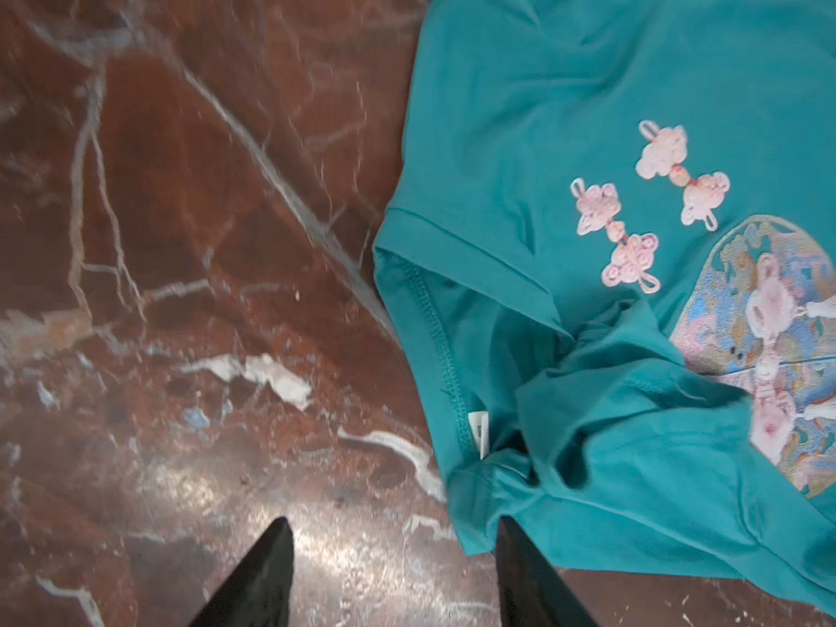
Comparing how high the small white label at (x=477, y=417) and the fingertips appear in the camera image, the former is higher.
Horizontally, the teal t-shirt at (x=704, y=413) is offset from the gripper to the right.
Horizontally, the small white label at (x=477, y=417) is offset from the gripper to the right.
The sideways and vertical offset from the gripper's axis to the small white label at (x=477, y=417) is 4 cm right and 3 cm down.
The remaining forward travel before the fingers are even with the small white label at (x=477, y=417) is 8 cm.
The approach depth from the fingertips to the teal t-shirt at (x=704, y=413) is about 8 cm.
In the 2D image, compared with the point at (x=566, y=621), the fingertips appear higher.
